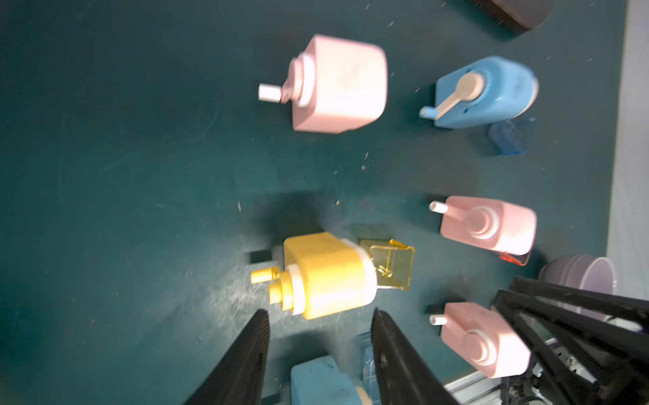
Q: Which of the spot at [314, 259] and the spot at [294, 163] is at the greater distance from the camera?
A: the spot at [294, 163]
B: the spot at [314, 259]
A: A
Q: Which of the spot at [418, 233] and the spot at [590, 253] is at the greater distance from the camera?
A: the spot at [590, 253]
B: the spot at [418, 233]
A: A
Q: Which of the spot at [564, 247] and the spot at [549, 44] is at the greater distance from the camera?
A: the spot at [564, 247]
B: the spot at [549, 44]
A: A
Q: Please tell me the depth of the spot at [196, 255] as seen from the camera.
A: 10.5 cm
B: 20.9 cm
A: B
